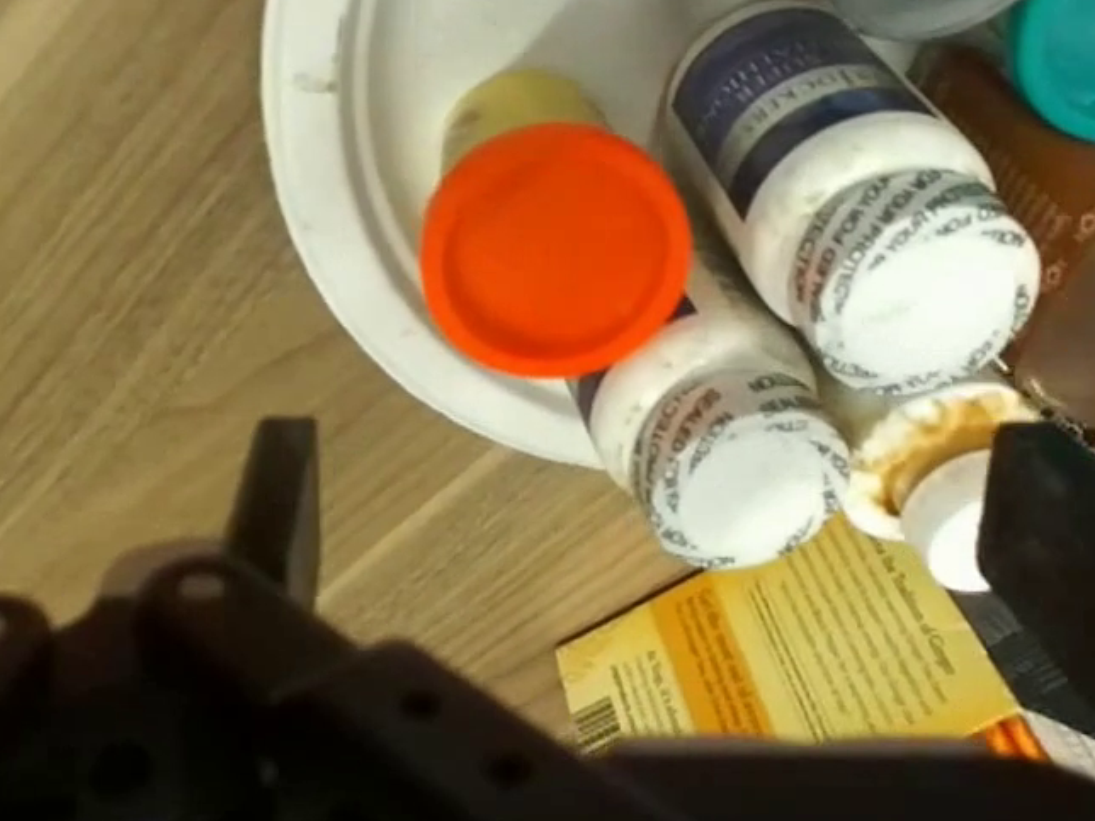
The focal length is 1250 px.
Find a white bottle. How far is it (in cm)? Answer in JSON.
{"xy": [842, 179], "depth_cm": 20.9}
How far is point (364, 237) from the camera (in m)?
0.268
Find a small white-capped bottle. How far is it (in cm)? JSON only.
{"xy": [925, 434], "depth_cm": 22.8}
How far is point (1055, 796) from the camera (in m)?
0.091
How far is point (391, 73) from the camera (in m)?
0.259
